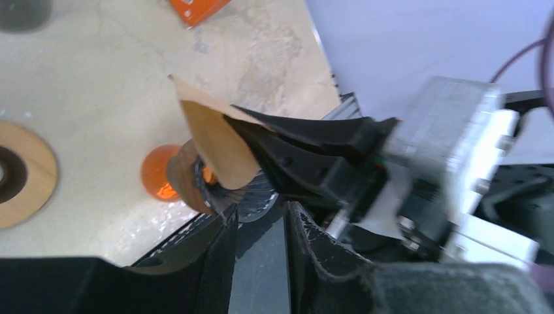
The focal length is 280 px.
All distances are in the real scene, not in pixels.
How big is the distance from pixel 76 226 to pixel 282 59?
497 millimetres

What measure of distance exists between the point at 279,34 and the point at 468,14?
1.283 ft

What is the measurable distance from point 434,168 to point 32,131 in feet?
1.396

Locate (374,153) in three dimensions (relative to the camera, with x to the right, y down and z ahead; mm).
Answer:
(49, -3, 147)

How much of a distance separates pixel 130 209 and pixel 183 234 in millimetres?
92

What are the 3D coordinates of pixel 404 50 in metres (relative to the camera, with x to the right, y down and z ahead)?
(0.296, -0.262, 0.672)

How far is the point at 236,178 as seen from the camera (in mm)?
224

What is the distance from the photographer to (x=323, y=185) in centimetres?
14.0

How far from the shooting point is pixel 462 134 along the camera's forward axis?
0.089 metres

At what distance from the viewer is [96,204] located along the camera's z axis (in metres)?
0.371

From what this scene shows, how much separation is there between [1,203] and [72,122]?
11.7cm

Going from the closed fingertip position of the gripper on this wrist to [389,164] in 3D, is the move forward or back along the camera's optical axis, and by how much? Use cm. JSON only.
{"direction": "back", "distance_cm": 4.7}

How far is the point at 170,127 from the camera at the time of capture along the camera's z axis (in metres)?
0.449

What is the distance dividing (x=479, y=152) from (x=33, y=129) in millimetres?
437

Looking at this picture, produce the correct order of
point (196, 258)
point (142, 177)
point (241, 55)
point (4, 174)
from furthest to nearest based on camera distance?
point (241, 55), point (142, 177), point (4, 174), point (196, 258)

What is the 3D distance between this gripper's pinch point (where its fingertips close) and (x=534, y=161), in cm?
21.5

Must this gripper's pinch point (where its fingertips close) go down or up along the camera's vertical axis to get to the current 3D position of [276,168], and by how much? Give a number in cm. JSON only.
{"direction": "up", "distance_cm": 1.9}

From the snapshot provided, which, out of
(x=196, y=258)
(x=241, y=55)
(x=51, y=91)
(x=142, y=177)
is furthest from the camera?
(x=241, y=55)

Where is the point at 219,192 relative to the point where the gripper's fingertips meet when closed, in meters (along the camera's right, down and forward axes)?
(-0.067, 0.015, 0.195)

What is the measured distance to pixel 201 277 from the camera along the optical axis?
65 millimetres

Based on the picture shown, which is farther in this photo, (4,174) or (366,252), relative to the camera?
(4,174)

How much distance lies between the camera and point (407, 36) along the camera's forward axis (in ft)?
2.146

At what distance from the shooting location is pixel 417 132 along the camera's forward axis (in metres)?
0.096

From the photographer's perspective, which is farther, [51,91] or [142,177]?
[142,177]

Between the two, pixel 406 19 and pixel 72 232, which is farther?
pixel 406 19

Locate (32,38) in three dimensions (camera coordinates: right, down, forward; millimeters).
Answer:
(-304, -148, 339)

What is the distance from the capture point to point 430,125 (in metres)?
0.096
